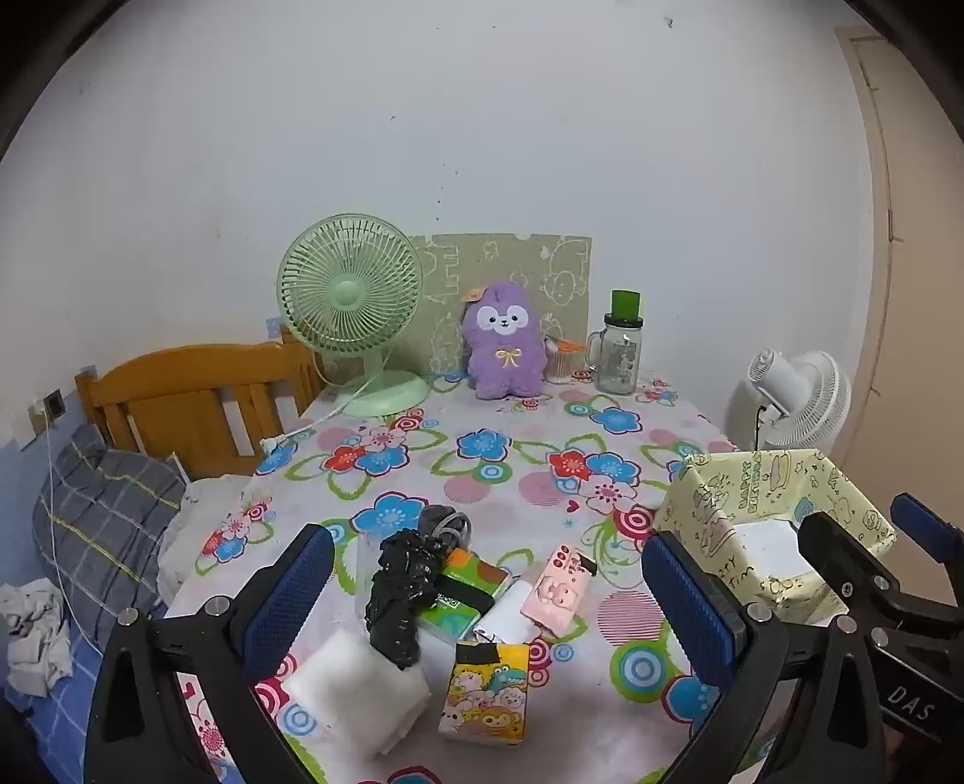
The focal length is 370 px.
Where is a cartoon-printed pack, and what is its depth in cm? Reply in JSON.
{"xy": [490, 676], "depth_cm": 20.2}
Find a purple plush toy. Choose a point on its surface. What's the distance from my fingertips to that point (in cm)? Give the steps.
Where the fingertips would meet: pixel (485, 518), depth ~ 13.1 cm
Purple plush toy: pixel (500, 325), depth ~ 63.5 cm
Ahead = object depth - fingertip depth = 63.5 - 13.1 = 50.4 cm
Right of the fingertips ~ 2.5 cm
Down from the fingertips ~ -20.3 cm
Straight-line distance = sqrt(ahead**2 + right**2 + down**2) = sqrt(50.4**2 + 2.5**2 + (-20.3)**2) = 54.4 cm
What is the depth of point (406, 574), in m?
0.248
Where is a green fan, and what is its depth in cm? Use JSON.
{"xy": [349, 278], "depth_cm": 45.7}
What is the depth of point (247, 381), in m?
0.701
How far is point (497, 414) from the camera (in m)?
0.595
